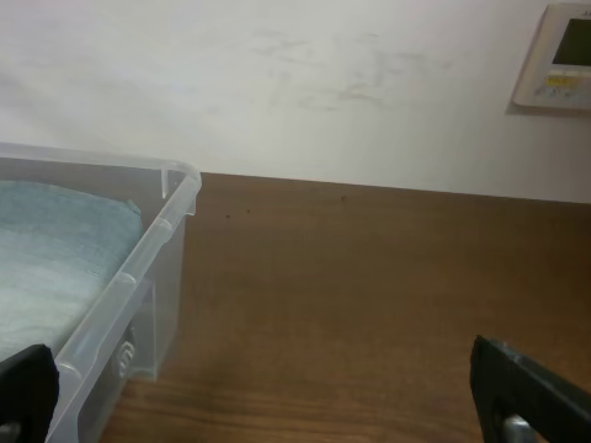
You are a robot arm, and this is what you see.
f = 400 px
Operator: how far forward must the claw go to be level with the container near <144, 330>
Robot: 138 millimetres.
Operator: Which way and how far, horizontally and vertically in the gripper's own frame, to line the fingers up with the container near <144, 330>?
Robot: 68 millimetres left, then 105 millimetres down.
